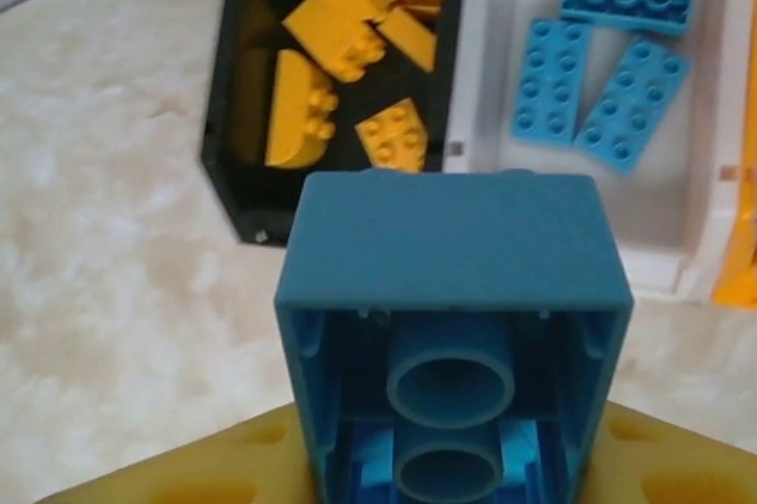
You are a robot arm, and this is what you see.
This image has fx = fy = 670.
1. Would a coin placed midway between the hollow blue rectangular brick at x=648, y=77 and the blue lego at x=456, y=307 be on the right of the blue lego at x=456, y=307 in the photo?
Yes.
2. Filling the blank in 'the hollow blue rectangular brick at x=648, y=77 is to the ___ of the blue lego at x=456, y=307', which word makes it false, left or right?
Left.
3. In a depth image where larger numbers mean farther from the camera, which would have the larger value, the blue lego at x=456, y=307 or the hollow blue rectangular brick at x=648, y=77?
The hollow blue rectangular brick.
